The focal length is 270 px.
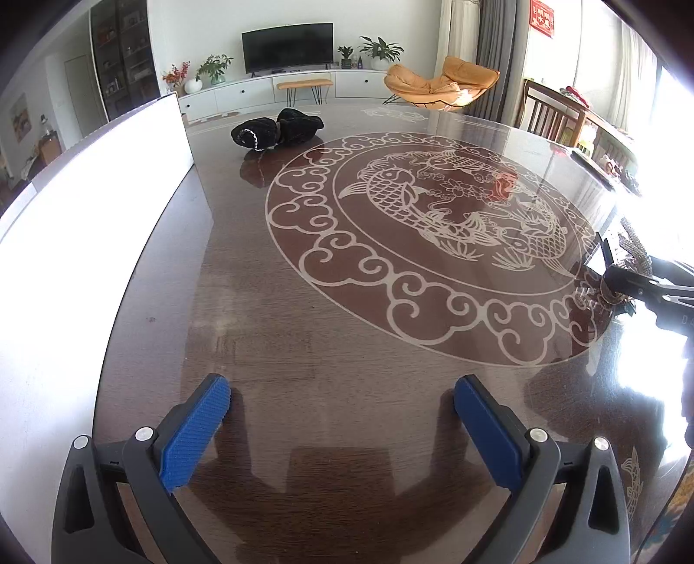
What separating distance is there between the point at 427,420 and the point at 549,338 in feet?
0.32

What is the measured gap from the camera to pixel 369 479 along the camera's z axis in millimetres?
88

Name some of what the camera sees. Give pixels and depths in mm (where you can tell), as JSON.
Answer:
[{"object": "white board", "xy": [87, 208]}, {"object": "black fabric hair accessory", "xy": [278, 129], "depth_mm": 244}]

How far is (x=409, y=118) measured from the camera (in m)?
0.36

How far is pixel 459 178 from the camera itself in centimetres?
22.7

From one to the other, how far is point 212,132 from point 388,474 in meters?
0.48

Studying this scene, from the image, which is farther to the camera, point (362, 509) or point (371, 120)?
point (371, 120)

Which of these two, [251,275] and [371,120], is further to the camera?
[371,120]

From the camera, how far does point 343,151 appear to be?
10.03 inches

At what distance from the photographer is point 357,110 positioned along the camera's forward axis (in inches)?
14.77

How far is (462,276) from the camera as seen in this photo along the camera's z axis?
0.15 m

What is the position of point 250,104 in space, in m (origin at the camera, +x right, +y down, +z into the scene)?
(-0.882, -1.943, 1.990)

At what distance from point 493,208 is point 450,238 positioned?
7.6cm

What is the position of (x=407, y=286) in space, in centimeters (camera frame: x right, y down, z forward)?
(3.8, -0.8, 14.5)

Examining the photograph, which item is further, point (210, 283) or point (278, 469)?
point (210, 283)

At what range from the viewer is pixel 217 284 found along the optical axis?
14.7 cm

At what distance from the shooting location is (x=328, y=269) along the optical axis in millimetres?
152

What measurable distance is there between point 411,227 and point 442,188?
7.4 centimetres
